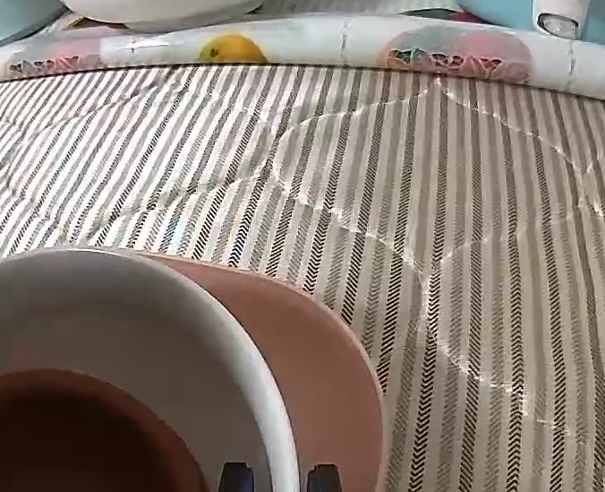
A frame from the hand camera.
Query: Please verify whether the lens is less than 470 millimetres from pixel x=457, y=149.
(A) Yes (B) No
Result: (A) Yes
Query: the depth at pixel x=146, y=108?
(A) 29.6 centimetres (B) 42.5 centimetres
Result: (A) 29.6 centimetres
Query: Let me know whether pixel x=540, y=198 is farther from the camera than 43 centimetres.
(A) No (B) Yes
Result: (A) No
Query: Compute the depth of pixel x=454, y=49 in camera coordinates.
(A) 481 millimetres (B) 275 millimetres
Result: (B) 275 millimetres
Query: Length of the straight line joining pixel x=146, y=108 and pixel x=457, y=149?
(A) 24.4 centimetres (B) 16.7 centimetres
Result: (B) 16.7 centimetres
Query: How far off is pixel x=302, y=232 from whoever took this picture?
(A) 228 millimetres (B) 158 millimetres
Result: (A) 228 millimetres
